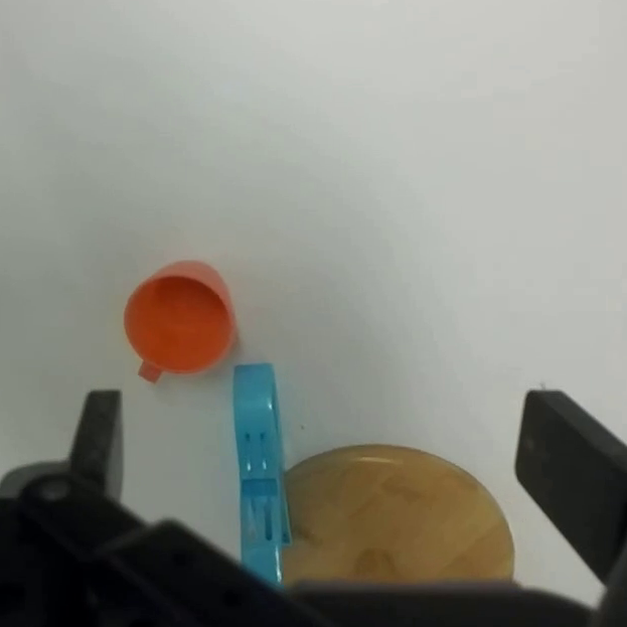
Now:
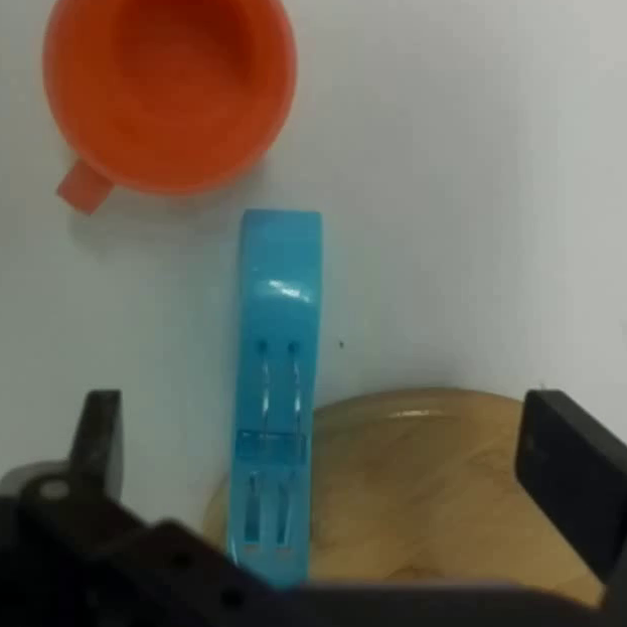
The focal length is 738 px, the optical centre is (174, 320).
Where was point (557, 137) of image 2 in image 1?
[383, 314]
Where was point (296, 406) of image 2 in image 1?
[263, 465]
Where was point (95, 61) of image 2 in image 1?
[148, 315]
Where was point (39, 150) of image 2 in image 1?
[129, 347]
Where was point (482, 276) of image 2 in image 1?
[366, 384]
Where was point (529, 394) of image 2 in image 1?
on the gripper
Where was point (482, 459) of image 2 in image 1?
[392, 483]
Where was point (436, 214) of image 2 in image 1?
[333, 356]
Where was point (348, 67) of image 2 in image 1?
[271, 295]
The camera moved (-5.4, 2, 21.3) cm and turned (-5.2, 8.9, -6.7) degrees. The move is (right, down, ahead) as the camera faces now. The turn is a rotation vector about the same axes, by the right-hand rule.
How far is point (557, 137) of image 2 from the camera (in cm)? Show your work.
In image 1: (383, 314)
Lens distortion: small
Corrected for the turn = (383, 314) rotated by (5.2, -8.9, 6.7) degrees = (267, 265)
Disparity in x = 267 − 557 = -290 px
Pixels from centre = 267 − 174 = 93 px
Depth = (focal length × move right − pixels from centre × move ahead) ÷ disparity = (738 × (-5.4) − 93 × 21.3) ÷ (-290) = (-3985.2 − 1980.9) ÷ (-290) = -5966.1 ÷ (-290) = 20.6 cm
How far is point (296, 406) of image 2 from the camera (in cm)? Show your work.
In image 1: (263, 465)
Lens distortion: small
Corrected for the turn = (263, 465) rotated by (5.2, -8.9, 6.7) degrees = (134, 398)
Disparity in x = 134 − 296 = -162 px
Pixels from centre = 134 − 174 = -40 px
Depth = (focal length × move right − pixels from centre × move ahead) ÷ disparity = (738 × (-5.4) − (-40) × 21.3) ÷ (-162) = (-3985.2 − (-852)) ÷ (-162) = -3133.2 ÷ (-162) = 19.3 cm
